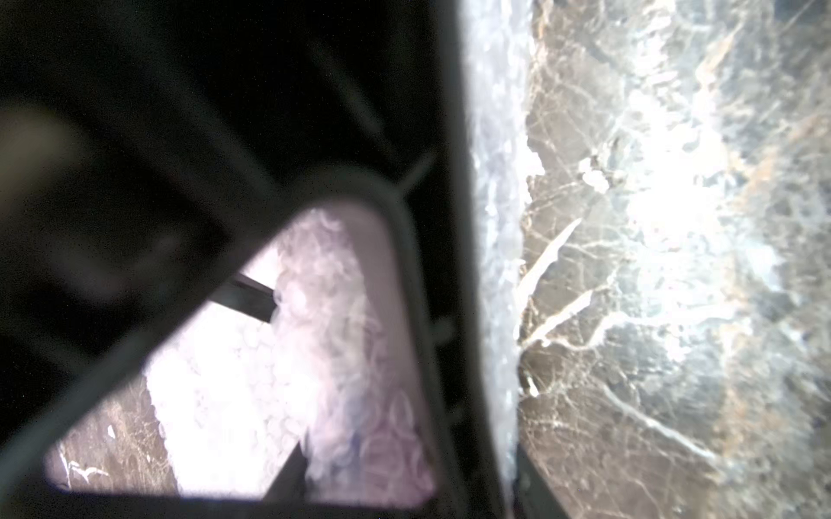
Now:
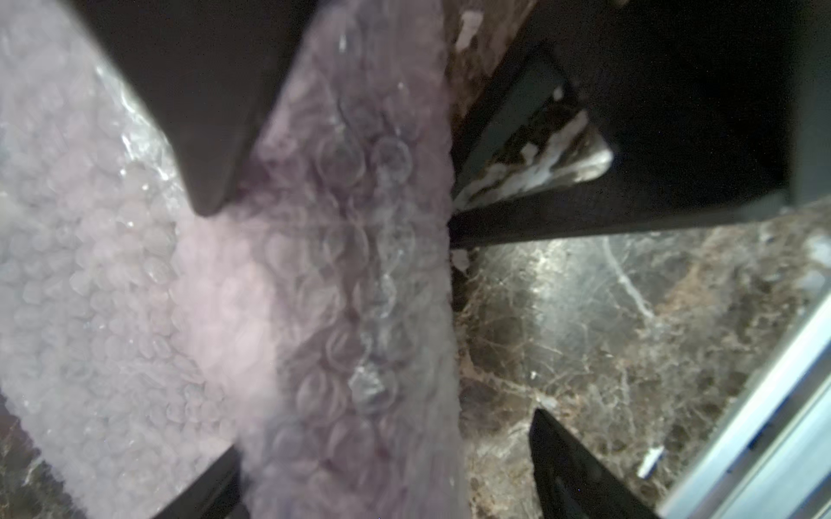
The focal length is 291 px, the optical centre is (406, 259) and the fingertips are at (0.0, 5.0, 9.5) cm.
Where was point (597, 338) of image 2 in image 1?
[662, 493]
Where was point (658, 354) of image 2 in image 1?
[754, 498]
